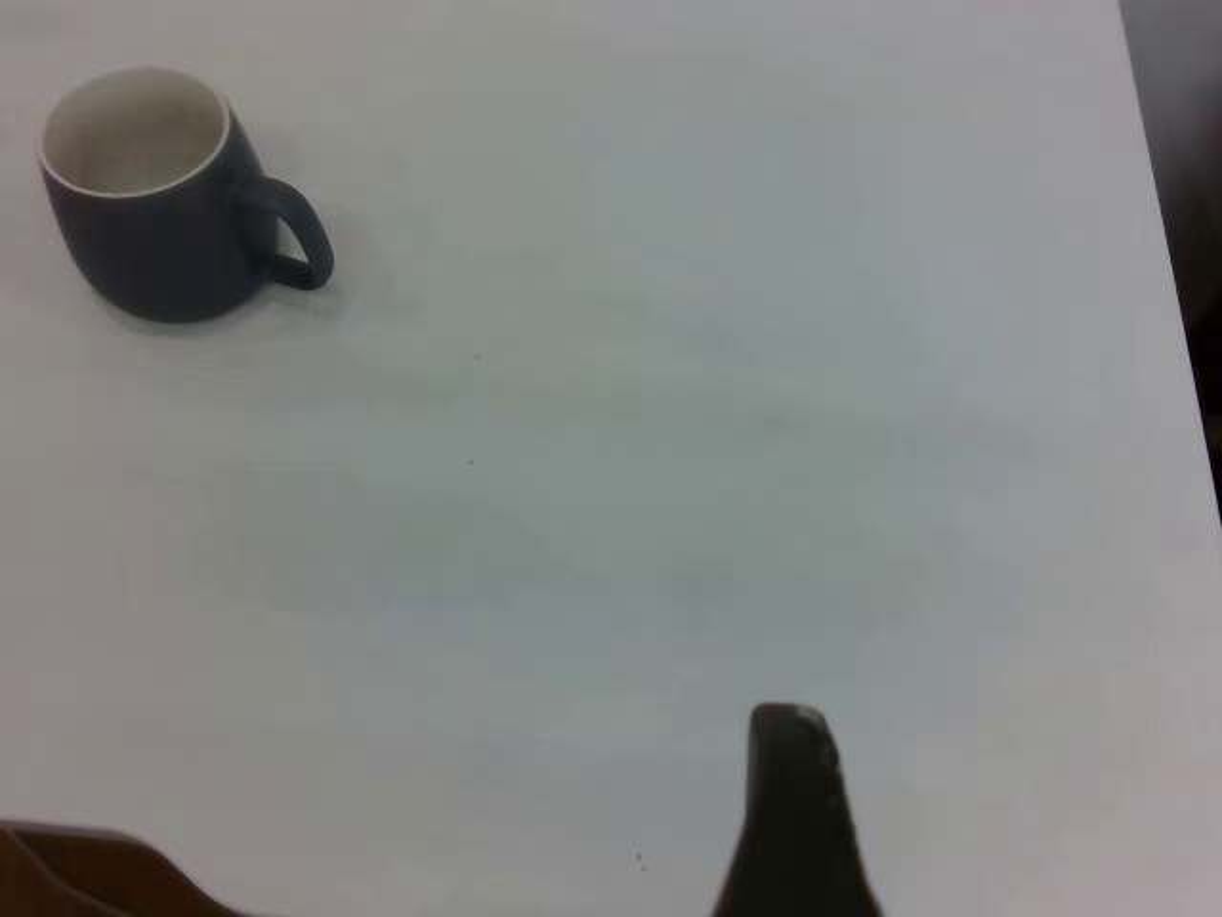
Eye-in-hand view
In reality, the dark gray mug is 9.4 centimeters wide.
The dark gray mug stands 9.3 centimeters high.
